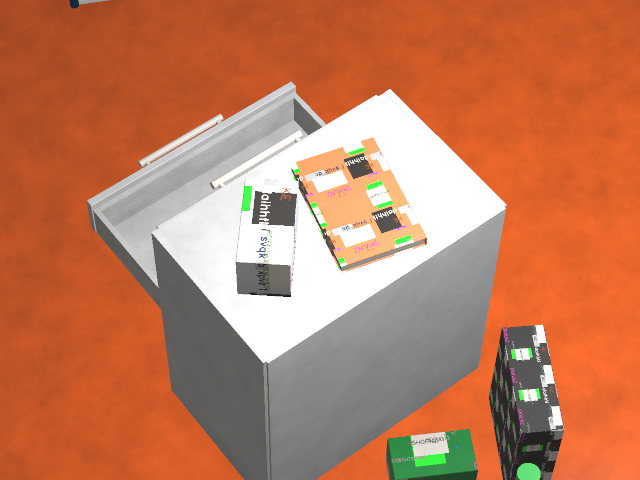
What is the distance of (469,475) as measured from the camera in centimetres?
244.2

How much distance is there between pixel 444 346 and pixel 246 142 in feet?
1.451

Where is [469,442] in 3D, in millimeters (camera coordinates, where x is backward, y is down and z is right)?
(-2456, 290, 214)

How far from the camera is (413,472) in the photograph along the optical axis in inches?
95.61

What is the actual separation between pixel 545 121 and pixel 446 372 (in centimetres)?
55.4

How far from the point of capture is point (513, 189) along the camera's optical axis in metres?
2.790

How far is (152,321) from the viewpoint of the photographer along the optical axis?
104.06 inches

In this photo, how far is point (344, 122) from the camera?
2331mm

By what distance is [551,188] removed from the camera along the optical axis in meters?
2.792

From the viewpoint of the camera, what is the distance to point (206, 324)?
7.339ft

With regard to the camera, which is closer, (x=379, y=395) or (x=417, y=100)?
(x=379, y=395)

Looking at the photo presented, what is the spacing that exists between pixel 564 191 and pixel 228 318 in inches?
32.89

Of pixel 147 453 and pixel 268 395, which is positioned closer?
pixel 268 395

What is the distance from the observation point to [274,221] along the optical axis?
84.52 inches

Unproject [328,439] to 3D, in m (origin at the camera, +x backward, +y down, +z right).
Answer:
(-2.418, 0.282, 0.012)

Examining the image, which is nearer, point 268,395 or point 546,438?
point 268,395

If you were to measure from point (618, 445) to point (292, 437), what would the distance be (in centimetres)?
52.0
